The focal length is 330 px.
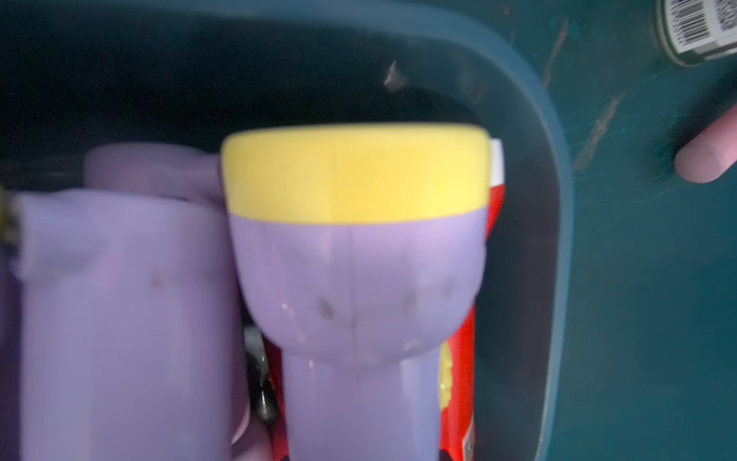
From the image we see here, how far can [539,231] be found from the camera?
0.10 meters

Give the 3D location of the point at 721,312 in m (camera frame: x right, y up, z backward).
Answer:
(0.297, -0.065, -0.275)

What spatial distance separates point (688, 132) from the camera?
220 millimetres

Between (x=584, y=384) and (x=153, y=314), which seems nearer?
(x=153, y=314)

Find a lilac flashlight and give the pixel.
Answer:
(357,270)

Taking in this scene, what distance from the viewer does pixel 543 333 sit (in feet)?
0.35

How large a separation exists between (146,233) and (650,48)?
0.26m

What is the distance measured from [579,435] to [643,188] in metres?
0.17

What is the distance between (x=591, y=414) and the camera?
23.1 cm

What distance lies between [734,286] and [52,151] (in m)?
0.45

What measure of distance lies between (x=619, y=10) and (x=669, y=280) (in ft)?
0.58

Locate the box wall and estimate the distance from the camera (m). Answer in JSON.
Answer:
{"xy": [555, 210], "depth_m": 0.096}

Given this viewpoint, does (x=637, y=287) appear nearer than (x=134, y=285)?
No

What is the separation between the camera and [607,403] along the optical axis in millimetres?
235

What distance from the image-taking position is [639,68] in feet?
0.64

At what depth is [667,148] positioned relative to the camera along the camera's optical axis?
215 millimetres

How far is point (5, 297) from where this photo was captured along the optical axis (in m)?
0.06

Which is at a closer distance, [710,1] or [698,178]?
[710,1]

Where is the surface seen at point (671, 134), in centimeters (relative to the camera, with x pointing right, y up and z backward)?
(18.8, 5.5, -21.4)
